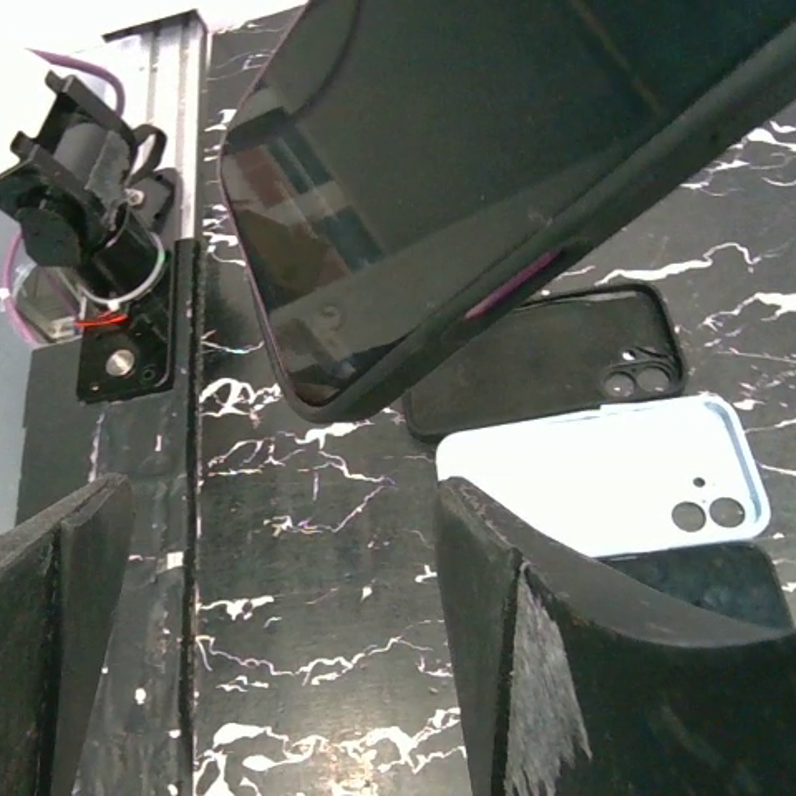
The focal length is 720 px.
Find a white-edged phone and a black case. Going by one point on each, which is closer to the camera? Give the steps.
White-edged phone: at (624, 476), depth ≈ 36.4 cm
Black case: at (541, 368), depth ≈ 40.4 cm
Comparison: 36.4 < 40.4
Answer: white-edged phone
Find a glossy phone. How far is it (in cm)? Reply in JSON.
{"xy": [458, 133], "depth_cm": 10.5}
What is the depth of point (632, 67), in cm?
8.4
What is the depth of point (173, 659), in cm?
39.3
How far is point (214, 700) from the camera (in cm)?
37.6
